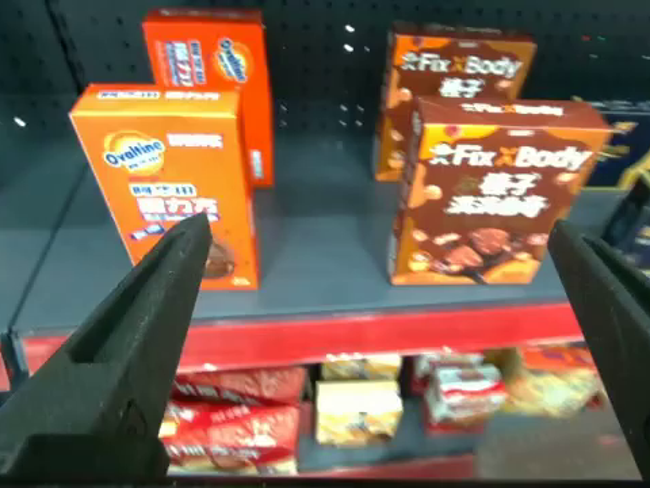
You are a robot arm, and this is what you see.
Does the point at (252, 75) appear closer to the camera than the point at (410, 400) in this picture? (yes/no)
Yes.

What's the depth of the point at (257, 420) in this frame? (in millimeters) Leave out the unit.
604

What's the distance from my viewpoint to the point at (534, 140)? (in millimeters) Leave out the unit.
293

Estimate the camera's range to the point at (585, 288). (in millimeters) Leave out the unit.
101

